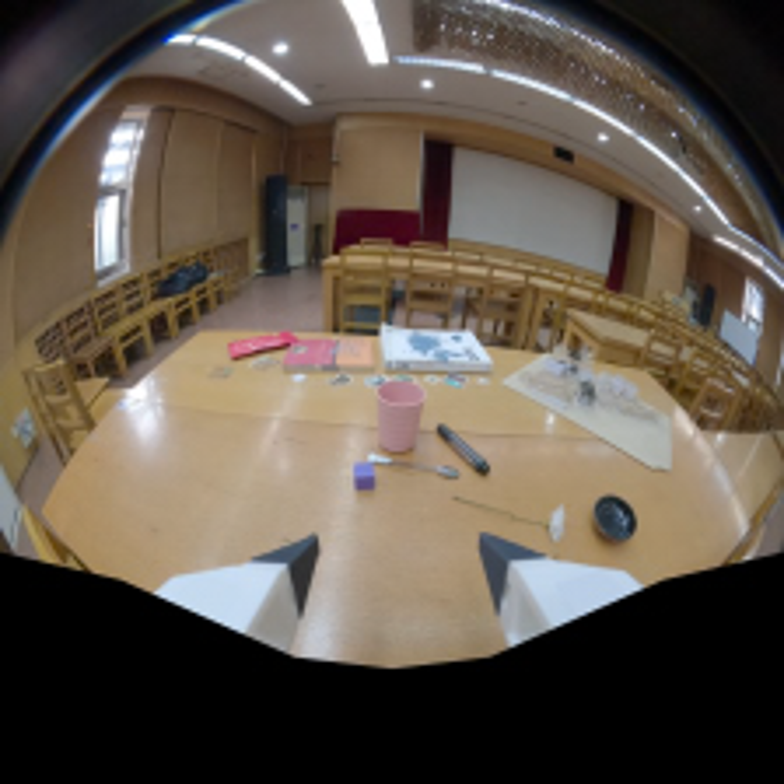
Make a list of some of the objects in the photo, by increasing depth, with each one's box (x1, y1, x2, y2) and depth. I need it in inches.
1. black bowl: [595, 497, 637, 542], 14.7 in
2. purple cube: [354, 462, 374, 490], 16.8 in
3. pink cup: [378, 382, 427, 452], 20.5 in
4. black marker: [438, 424, 490, 476], 20.9 in
5. red book: [284, 340, 340, 374], 29.7 in
6. orange book: [336, 336, 374, 371], 30.6 in
7. red book: [228, 332, 298, 360], 31.1 in
8. wooden chair: [406, 256, 455, 329], 87.9 in
9. wooden chair: [340, 252, 388, 332], 93.3 in
10. wooden chair: [462, 266, 525, 346], 99.2 in

